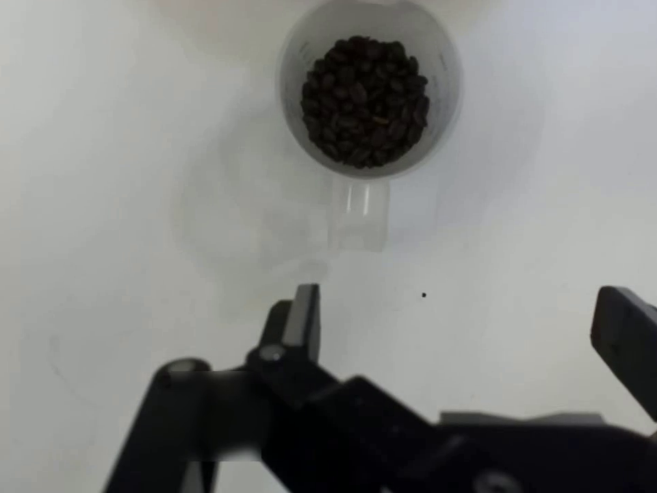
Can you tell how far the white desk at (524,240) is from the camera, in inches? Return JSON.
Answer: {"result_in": 12.4}
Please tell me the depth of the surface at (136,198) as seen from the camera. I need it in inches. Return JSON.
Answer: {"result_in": 13.0}
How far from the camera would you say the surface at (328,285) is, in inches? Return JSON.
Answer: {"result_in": 13.0}
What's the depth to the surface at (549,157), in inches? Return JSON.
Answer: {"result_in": 12.1}
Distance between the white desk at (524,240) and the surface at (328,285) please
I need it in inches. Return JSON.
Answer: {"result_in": 5.1}
